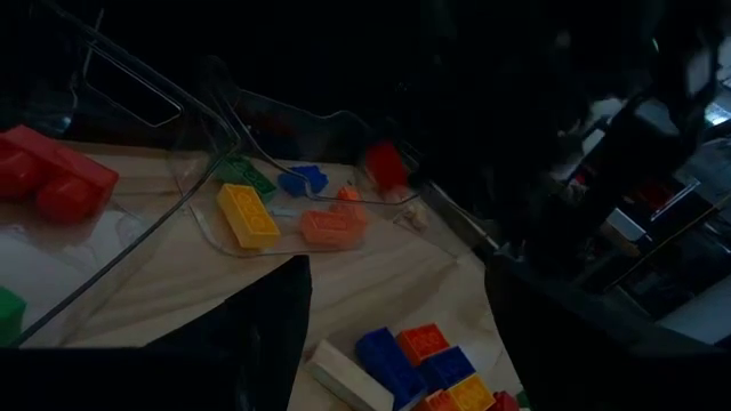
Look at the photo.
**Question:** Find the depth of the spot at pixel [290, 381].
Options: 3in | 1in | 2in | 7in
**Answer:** 3in

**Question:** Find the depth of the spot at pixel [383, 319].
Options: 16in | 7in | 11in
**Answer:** 16in

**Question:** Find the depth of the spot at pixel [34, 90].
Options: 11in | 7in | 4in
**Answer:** 11in

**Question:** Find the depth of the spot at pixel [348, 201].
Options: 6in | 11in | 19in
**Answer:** 19in

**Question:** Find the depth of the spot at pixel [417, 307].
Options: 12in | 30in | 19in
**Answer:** 19in

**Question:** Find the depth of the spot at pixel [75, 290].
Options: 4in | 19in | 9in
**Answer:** 9in

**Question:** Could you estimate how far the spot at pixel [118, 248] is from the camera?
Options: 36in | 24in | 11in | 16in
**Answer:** 11in

